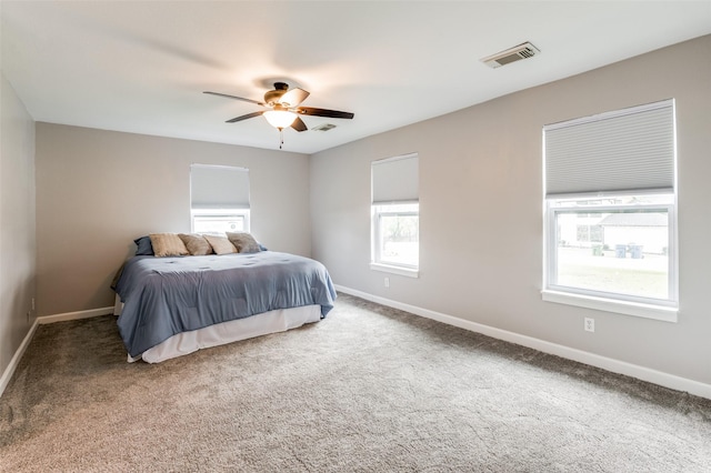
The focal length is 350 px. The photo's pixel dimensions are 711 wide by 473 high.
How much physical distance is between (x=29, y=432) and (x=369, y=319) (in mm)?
2978

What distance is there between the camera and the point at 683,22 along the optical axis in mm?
2150

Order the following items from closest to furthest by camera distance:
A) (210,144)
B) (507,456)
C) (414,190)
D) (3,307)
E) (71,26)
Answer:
(507,456) < (71,26) < (3,307) < (414,190) < (210,144)

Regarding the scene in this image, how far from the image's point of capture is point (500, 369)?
2807 mm

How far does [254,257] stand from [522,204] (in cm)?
308

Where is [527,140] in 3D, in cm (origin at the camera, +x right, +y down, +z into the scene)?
(158, -89, 324)

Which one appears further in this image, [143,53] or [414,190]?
[414,190]

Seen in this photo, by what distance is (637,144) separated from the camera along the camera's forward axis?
2635 millimetres

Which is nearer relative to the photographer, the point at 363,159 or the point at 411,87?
the point at 411,87

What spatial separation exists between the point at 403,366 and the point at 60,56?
3.48m

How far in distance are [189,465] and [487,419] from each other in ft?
5.48

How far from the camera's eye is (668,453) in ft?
5.99

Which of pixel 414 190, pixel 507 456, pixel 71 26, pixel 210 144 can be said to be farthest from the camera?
pixel 210 144

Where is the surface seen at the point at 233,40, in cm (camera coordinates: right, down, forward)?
(-80, -129, 230)

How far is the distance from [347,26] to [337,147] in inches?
137

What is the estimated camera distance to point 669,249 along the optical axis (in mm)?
2516

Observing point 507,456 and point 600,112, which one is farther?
point 600,112

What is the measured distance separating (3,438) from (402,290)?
3.70m

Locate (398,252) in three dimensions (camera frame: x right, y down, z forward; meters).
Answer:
(0.58, 0.22, 4.79)

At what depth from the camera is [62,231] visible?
4.30 metres

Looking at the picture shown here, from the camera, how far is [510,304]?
3402mm

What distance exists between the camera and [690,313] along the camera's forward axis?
2.39 m

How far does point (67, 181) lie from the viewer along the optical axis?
14.1 ft
